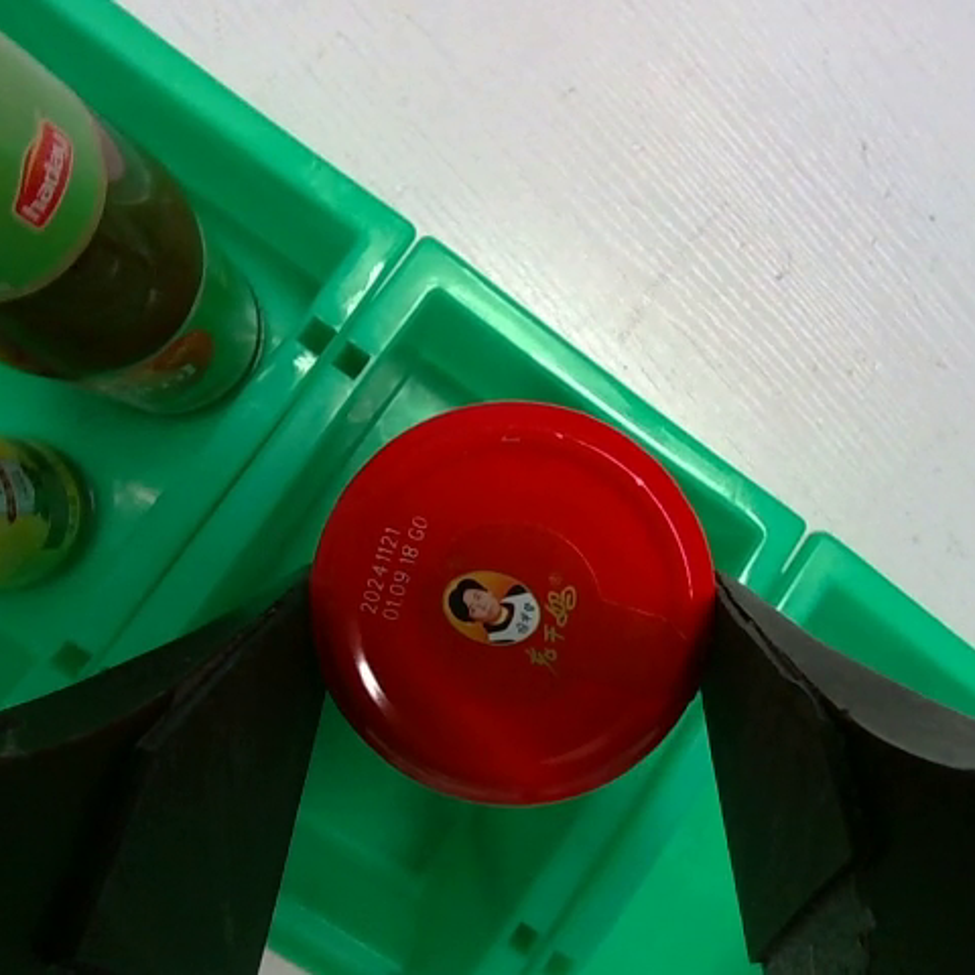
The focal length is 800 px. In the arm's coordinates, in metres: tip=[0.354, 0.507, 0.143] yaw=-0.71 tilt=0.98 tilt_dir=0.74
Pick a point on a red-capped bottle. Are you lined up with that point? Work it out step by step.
Red-capped bottle: at (512, 598)
Spot straight below the gripper: (515, 587)
Gap right in the image ≈ -0.004 m
Gap up in the image ≈ 0.000 m
Image right, in the arm's axes = (cos(yaw), sin(yaw)) = (cos(-0.71), sin(-0.71)) = (0.758, -0.652)
Image up, in the arm's axes = (-sin(yaw), cos(yaw)) = (0.652, 0.758)
Move = gap right × image right + gap up × image up = -0.004 × (0.758, -0.652) + 0.000 × (0.652, 0.758) = (-0.003, 0.003) m
Goal = tip + move = (0.354, 0.507) + (-0.003, 0.003) = (0.351, 0.510) m
Distance to move = √((-0.003)² + 0.003²) = 0.004 m
Lined up (within 0.02 m)? 0.004 < 0.02, so yes
